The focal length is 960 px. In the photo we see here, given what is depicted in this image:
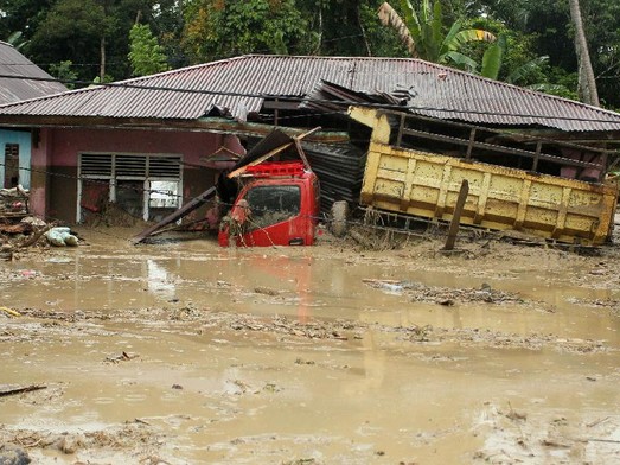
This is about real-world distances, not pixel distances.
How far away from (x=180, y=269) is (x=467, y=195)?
5546 millimetres

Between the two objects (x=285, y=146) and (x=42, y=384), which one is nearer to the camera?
(x=42, y=384)

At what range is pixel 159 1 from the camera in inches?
1706

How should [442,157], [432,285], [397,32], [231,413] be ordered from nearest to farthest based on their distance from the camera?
[231,413], [432,285], [442,157], [397,32]

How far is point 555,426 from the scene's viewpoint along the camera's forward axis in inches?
261

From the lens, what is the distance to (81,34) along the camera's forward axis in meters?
40.3

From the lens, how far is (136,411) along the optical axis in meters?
6.75

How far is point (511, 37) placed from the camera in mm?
34609

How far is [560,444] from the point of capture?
246 inches

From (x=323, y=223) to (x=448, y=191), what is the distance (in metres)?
2.43

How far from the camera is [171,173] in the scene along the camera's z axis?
20431mm

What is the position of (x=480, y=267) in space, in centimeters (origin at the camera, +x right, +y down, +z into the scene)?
(283, 58, 1581)

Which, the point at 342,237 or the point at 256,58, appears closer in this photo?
the point at 342,237

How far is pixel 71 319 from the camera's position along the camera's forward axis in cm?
1015

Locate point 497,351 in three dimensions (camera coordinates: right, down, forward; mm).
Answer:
(1796, 1143, 9138)

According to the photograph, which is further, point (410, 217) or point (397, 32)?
point (397, 32)

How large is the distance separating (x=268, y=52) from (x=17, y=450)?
82.2 feet

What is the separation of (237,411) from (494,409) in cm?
188

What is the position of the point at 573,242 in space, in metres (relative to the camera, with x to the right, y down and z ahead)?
(4.84, 0.19, 17.49)

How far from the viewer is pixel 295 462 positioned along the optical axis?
19.1ft

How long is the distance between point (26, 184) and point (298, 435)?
24229 mm

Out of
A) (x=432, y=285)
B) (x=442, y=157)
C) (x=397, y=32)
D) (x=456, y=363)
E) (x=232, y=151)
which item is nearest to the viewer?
(x=456, y=363)

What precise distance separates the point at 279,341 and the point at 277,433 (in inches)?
115
